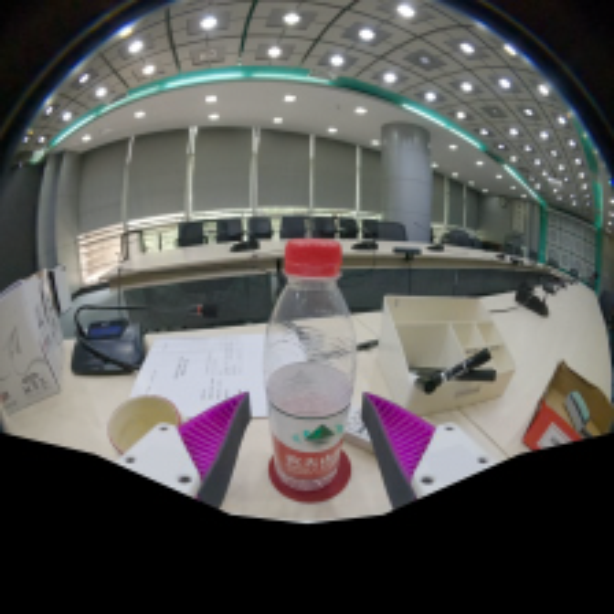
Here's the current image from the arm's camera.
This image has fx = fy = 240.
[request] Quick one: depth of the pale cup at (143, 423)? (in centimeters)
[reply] 16 cm
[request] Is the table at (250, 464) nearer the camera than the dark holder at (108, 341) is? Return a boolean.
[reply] true
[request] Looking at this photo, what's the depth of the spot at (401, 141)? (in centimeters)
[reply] 343 cm
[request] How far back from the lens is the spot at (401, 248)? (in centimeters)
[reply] 180 cm
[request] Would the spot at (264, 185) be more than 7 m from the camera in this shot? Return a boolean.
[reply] false
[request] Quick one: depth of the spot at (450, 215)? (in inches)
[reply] 258 in
